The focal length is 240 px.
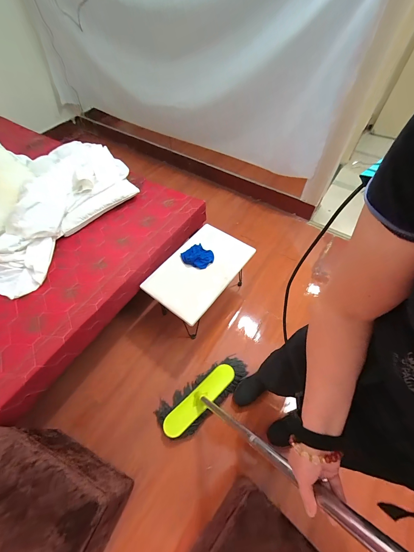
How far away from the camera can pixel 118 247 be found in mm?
1050

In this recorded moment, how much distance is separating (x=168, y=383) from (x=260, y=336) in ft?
1.667

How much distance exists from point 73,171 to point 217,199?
99.4cm

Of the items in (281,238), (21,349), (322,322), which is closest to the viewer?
(322,322)

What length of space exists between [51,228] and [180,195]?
2.050 feet

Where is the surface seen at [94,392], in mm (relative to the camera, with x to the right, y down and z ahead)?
(-511, 532, 1090)

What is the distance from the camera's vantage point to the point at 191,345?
1221 mm

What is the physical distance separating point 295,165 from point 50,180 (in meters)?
1.203

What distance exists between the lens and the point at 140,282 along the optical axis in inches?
41.93

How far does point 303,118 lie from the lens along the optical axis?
1.108m

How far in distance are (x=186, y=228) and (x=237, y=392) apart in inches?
31.48

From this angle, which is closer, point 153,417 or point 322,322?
point 322,322

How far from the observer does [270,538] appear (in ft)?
1.921

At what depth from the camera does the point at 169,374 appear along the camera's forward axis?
3.736ft

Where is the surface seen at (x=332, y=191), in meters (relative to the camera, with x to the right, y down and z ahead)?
(0.895, -0.599, 1.702)

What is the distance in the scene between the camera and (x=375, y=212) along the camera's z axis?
0.739 feet

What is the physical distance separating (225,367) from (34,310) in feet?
2.704

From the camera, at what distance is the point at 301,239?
1.576 metres

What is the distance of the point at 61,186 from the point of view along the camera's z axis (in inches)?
40.57

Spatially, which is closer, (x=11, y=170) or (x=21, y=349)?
(x=21, y=349)

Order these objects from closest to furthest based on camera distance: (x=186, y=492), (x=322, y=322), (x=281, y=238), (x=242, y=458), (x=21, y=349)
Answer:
1. (x=322, y=322)
2. (x=21, y=349)
3. (x=186, y=492)
4. (x=242, y=458)
5. (x=281, y=238)

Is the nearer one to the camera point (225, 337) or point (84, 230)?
point (84, 230)

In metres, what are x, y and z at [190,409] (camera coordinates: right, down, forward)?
(-0.070, 0.559, 1.003)
